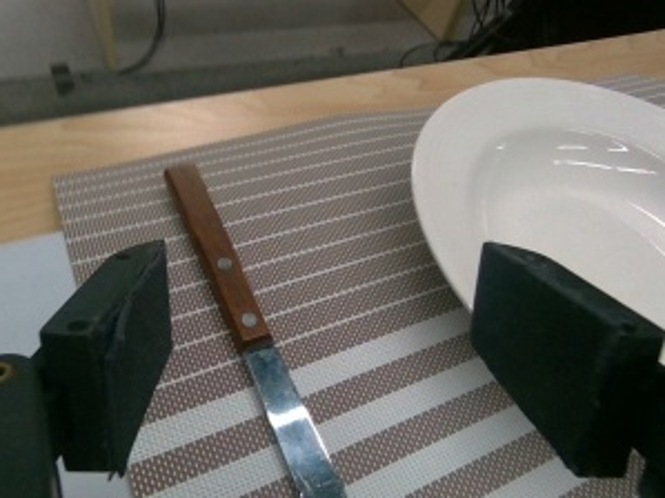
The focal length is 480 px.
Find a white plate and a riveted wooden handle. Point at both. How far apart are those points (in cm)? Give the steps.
White plate: at (563, 172), depth ≈ 26.2 cm
Riveted wooden handle: at (219, 261), depth ≈ 20.3 cm
Gap across the image ≈ 18.8 cm
Depth gap = 26.2 - 20.3 = 5.9 cm
Total distance = √(gap across the image² + depth gap²) = √(18.8² + 5.9²) = 19.7 cm
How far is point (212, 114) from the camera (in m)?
0.306
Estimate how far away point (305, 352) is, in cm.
19.4
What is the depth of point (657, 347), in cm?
6.7
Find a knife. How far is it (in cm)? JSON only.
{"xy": [316, 483], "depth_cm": 16.4}
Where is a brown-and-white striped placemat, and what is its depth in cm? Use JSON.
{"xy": [448, 465], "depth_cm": 17.5}
